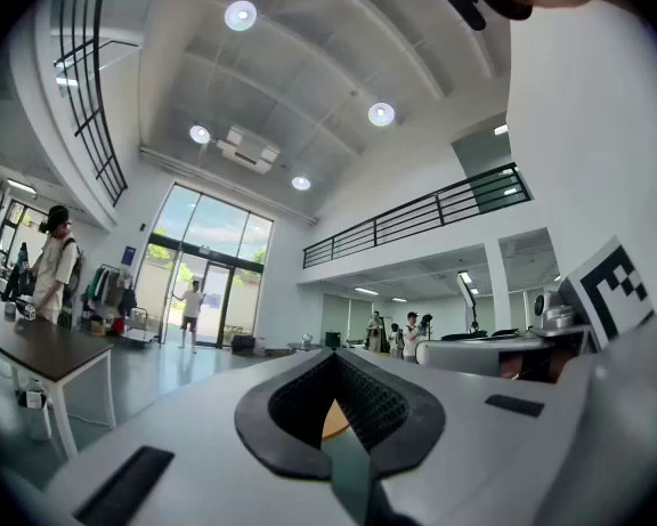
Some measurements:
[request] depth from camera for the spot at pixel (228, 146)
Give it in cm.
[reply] 324.3
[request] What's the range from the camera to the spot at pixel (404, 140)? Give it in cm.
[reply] 338.7
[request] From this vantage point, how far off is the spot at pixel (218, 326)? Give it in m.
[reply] 3.805
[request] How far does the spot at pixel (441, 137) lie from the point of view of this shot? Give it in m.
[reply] 2.691
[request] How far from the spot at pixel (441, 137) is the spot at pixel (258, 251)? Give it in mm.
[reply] 5375
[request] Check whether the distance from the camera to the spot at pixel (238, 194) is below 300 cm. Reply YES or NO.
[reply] NO
